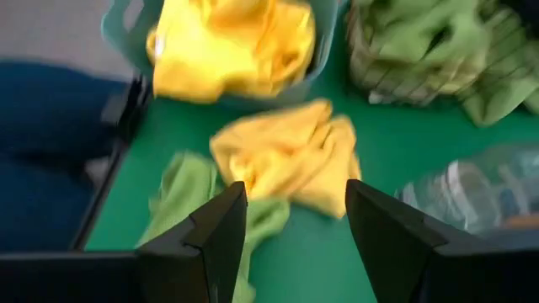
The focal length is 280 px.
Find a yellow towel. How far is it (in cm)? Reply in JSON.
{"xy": [232, 45], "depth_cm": 30.9}
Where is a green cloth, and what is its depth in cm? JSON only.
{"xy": [189, 188], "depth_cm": 32.5}
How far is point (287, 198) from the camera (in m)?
0.343
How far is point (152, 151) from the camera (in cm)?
39.2
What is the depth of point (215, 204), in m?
0.083
